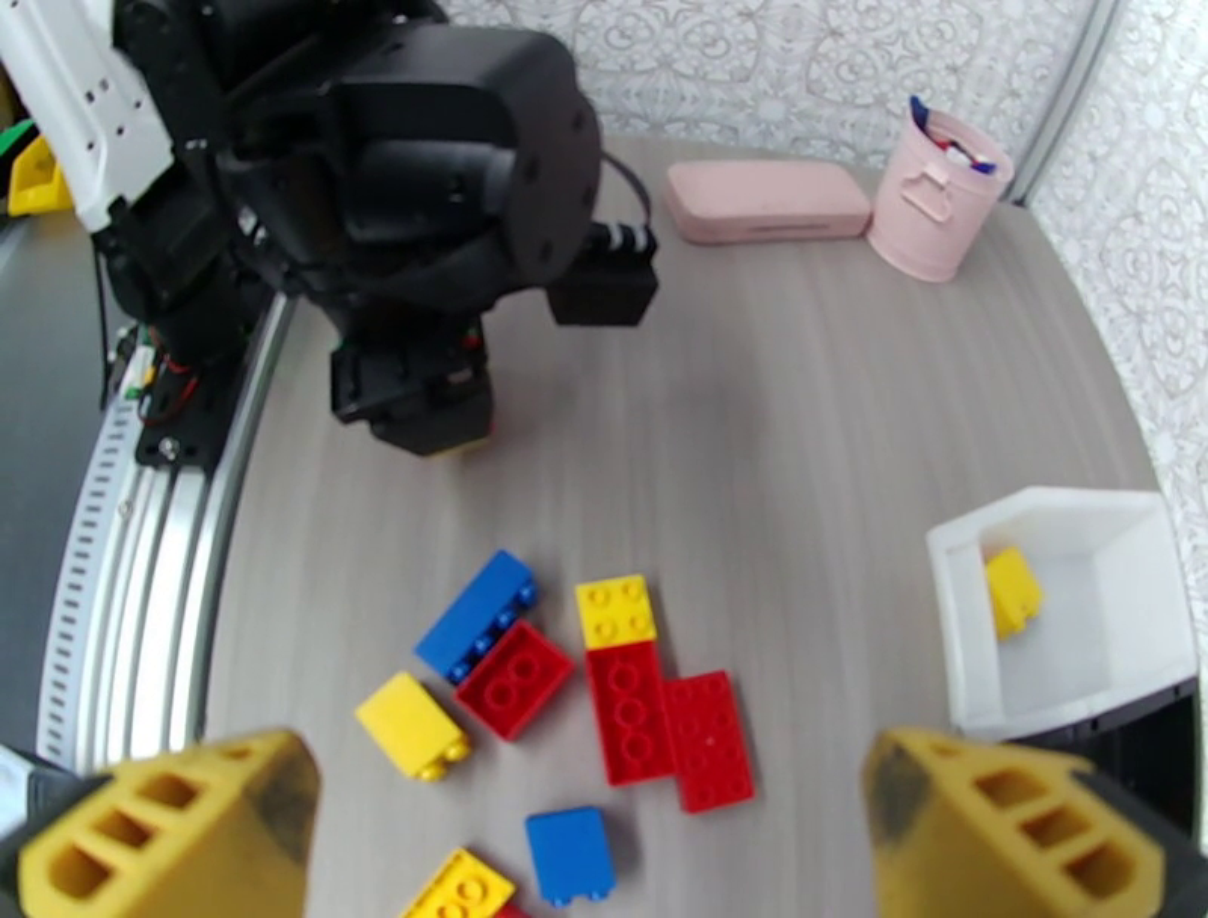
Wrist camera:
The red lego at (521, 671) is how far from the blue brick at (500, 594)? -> My estimate is 3.7 cm.
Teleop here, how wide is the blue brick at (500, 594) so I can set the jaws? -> Just about 2.5 cm.
